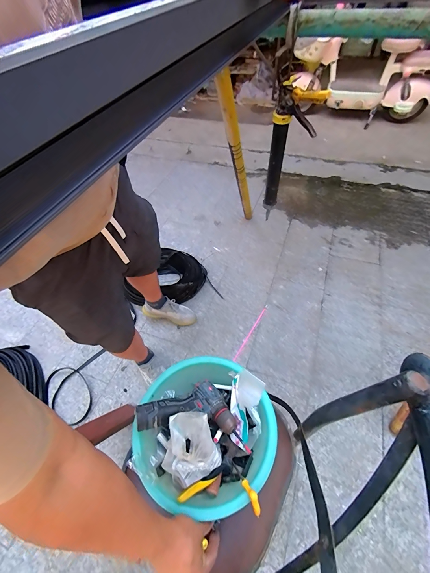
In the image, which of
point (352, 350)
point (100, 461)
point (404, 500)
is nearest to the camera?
point (100, 461)

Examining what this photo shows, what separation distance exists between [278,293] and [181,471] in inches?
42.08

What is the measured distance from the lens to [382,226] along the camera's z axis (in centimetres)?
161.7

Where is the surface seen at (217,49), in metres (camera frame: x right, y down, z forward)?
(0.004, -0.350, 0.370)

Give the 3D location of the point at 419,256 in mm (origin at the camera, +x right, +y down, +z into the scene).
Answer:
(1192, -173, 1459)

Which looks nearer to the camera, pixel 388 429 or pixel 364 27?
pixel 364 27

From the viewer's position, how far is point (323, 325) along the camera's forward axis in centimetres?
126.8

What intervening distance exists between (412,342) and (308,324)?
1.565ft

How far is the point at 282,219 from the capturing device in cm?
174.9

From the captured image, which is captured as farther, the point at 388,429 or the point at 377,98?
the point at 377,98

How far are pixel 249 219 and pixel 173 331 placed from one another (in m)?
0.948

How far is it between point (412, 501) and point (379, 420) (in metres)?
0.254

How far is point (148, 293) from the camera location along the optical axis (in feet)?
3.656

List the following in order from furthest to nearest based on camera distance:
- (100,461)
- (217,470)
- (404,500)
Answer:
(404,500)
(217,470)
(100,461)

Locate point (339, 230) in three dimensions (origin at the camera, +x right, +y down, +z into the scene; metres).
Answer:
(0.815, -0.365, 1.642)

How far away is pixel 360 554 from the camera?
0.815 metres

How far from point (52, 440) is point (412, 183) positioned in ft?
7.651

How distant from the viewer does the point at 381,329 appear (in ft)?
4.068

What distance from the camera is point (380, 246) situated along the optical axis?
153.8cm

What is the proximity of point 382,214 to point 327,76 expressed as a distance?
4.522 feet

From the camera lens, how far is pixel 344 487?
2.947 feet

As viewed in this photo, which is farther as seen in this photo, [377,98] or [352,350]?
[377,98]

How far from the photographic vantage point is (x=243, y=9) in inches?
15.09
